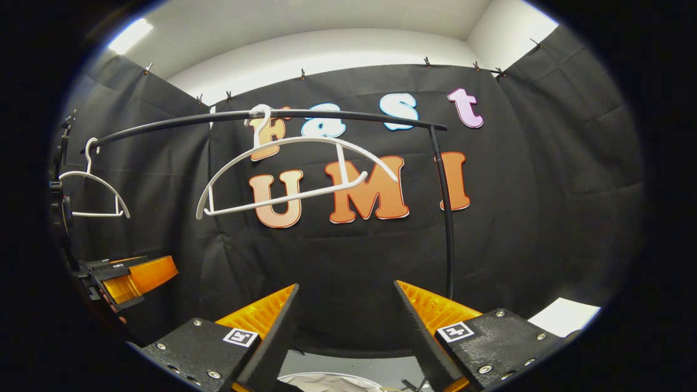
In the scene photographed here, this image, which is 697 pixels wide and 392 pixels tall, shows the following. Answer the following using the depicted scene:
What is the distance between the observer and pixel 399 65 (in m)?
0.933

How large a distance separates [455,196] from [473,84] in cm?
77.9

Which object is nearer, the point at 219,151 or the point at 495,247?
the point at 495,247

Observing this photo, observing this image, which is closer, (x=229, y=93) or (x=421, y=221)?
(x=421, y=221)

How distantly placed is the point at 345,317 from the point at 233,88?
1826mm

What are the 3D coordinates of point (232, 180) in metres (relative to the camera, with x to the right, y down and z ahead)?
(-0.679, -0.101, 1.034)

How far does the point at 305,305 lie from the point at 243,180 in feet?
2.751

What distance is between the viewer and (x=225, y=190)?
101.3 cm

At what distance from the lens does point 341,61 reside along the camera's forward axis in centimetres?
103.8

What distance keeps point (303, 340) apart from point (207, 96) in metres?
2.099

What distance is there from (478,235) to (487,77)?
107.4 cm

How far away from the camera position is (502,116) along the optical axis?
0.781 meters

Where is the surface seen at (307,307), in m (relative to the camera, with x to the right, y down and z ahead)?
(-0.200, 0.643, 0.857)

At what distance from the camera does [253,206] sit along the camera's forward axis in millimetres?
292

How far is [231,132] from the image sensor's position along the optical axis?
3.425ft

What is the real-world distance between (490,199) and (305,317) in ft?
3.713

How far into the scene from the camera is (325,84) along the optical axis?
100.1 centimetres

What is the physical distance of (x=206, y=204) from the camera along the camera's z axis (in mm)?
907

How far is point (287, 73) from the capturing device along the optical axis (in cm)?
107.8

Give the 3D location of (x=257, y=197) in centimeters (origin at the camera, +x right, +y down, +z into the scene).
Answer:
(-48.1, 1.0, 98.6)

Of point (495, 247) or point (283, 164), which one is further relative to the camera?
point (283, 164)
